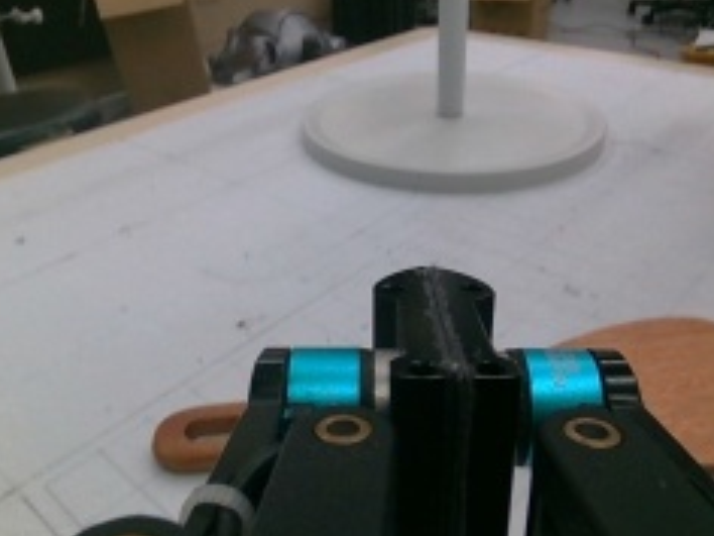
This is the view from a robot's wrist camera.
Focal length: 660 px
Which is nearer in depth, pixel (1, 313) or pixel (89, 19)? Format: JSON Answer: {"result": "pixel (1, 313)"}
Can you tell how far pixel (119, 7) is from the camera? (Unit: inches) Format: JSON Answer: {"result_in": 81.0}
distance from camera to pixel (530, 189)? (Unit: inches) Format: JSON Answer: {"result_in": 15.3}
What's the distance from my viewpoint to pixel (515, 310)? (Unit: inches) Format: JSON Answer: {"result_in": 11.2}
Camera distance of pixel (173, 292)? (Unit: inches) Format: JSON Answer: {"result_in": 12.0}
From where this photo was taken, how far away is pixel (228, 483)? (Unit: inches) Format: JSON Answer: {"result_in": 2.6}
